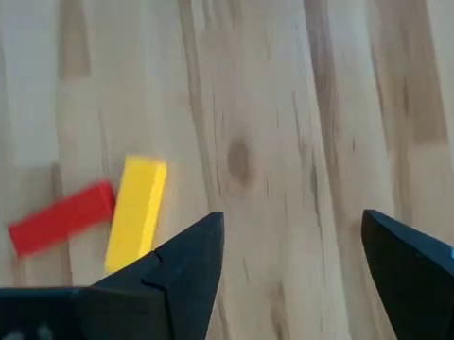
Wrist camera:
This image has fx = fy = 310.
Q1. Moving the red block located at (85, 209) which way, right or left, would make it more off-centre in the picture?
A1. left

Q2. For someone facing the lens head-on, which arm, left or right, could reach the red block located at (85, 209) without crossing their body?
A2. right

